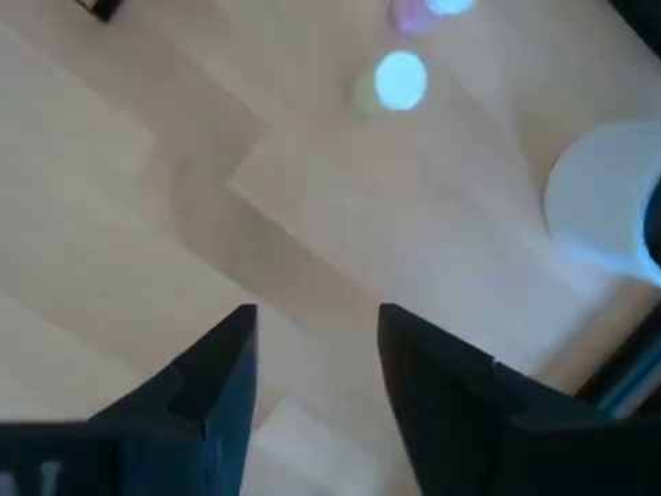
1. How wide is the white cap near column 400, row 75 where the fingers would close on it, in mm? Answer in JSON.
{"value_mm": 27}
